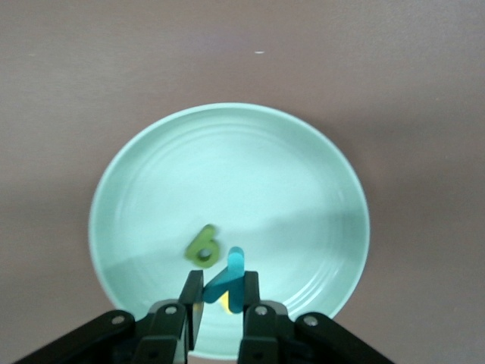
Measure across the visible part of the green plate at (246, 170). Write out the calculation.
Physical size ≈ 19.0 cm
Opposite edges: (91, 211), (367, 210)
Size in pixels = √((367 − 91)² + (211 − 210)²) = 276 px
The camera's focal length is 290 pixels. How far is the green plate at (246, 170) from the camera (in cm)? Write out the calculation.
Depth = focal length × physical size ÷ size in pixels = 290 × 19.0 ÷ 276 = 20.0 cm
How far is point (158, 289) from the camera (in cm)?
23.7
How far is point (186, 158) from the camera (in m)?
0.211
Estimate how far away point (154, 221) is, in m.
0.224
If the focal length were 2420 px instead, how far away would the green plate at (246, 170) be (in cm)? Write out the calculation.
Depth = focal length × physical size ÷ size in pixels = 2420 × 19.0 ÷ 276 = 166.6 cm
